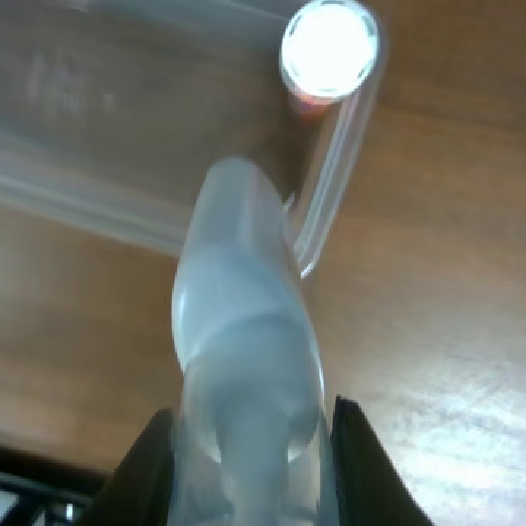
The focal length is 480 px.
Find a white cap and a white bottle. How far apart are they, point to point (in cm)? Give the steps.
White cap: at (329, 48), depth ≈ 18.0 cm
White bottle: at (271, 444), depth ≈ 6.6 cm
Difference in the image plane ≈ 11.2 cm
Depth difference = 18.0 - 6.6 = 11.4 cm
Total distance = √(difference in the image plane² + depth difference²) = √(11.2² + 11.4²) = 16.0 cm
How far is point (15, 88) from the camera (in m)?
0.341
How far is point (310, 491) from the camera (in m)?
0.063
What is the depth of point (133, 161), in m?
0.340
